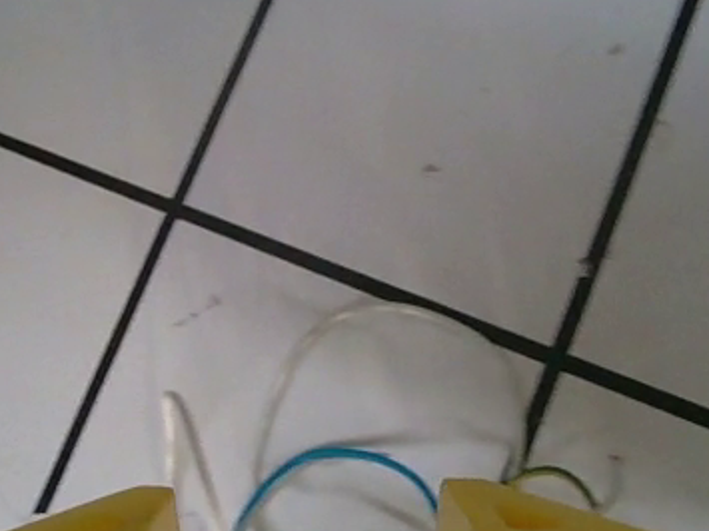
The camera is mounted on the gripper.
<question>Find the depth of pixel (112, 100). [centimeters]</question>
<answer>The camera is 21cm from pixel (112, 100).</answer>
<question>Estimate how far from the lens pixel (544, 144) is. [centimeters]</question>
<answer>About 19cm from the camera.</answer>
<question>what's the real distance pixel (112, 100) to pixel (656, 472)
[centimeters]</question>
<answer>Estimated: 16cm.</answer>
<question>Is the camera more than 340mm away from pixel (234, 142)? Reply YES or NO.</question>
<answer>NO</answer>
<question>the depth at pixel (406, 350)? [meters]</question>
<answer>Somewhere near 0.18m.</answer>
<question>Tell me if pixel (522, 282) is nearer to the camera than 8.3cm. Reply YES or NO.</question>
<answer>NO</answer>
